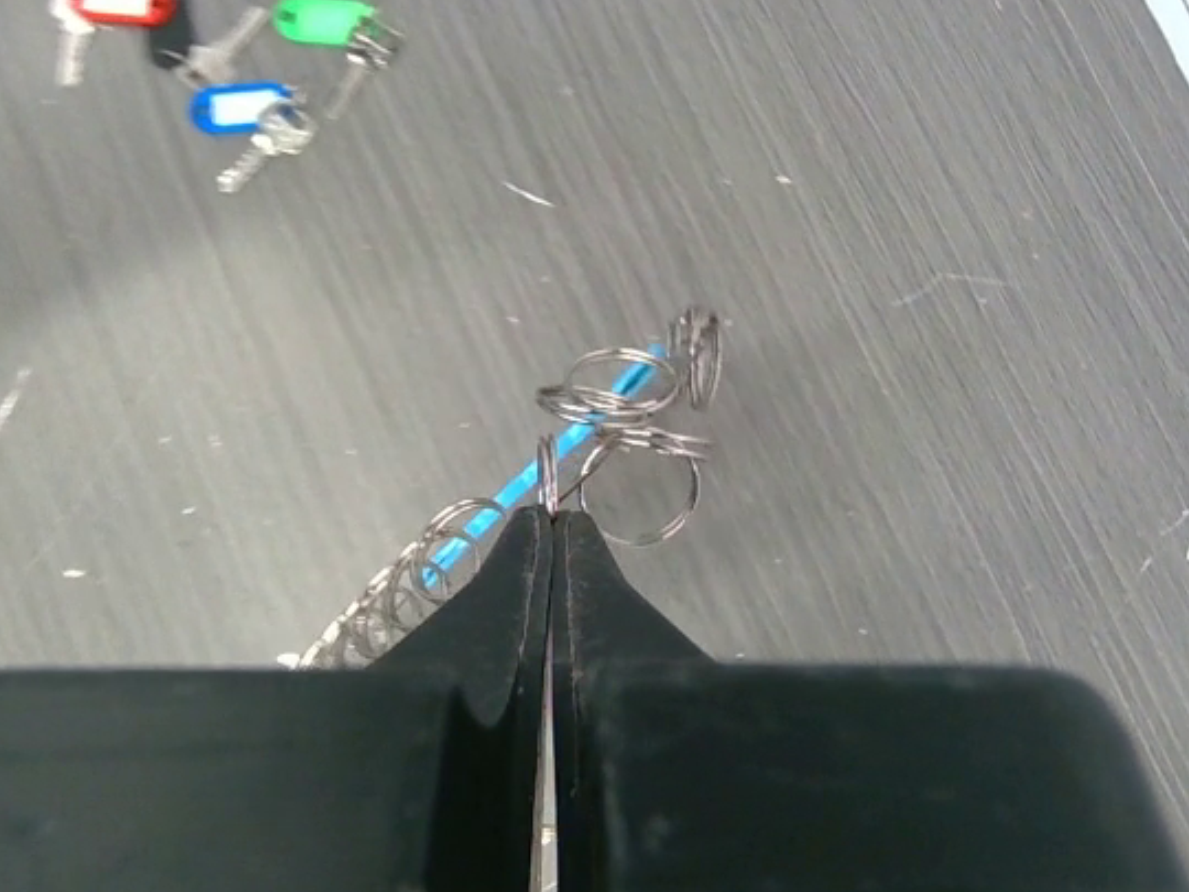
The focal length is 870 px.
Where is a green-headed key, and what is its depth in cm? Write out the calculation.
Pixel: (304, 18)
Opposite edges: (273, 16), (361, 24)
Apparent span = √((361 − 273)² + (24 − 16)²) = 88 px
Physical span ≈ 4.3 cm
Depth = focal length × physical span ÷ apparent span = 870 × 4.3 ÷ 88 = 42.5 cm
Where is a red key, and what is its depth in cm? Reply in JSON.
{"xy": [108, 1], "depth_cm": 41.0}
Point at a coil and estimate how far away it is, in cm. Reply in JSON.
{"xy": [657, 368], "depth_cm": 40.4}
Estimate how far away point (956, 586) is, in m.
0.40
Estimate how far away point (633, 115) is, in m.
0.42
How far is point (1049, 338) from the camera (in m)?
0.41
